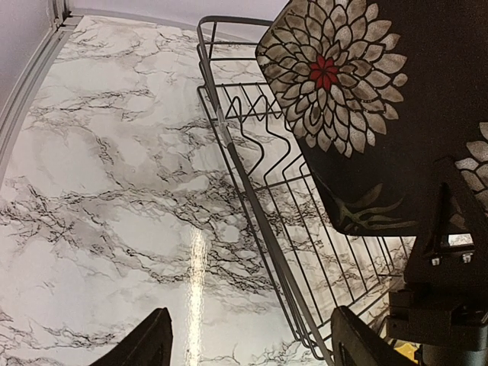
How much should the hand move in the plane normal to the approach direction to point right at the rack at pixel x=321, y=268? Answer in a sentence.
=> In the gripper's frame, pointing the fingers straight at the rack at pixel x=321, y=268 calls for a shift of 9.8 centimetres to the right and 15.0 centimetres down.
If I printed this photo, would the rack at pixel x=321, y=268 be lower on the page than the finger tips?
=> No.
